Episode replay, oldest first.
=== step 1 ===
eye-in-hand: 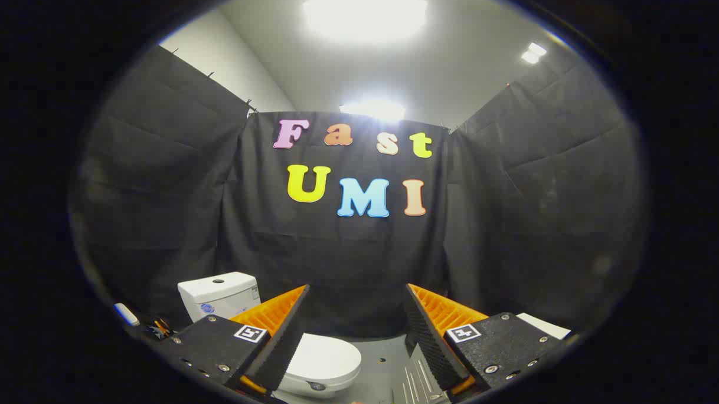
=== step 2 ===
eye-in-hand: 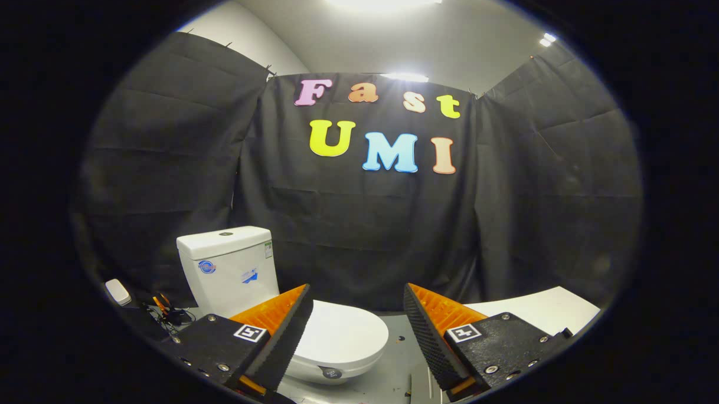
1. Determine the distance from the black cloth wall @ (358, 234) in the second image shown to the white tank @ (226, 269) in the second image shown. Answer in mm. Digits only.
854
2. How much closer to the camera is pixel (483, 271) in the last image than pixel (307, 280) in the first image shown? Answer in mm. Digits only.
309
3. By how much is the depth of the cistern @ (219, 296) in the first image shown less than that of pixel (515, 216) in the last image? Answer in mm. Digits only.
303
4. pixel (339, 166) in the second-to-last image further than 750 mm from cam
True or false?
True.
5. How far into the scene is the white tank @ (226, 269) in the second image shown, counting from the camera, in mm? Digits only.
430
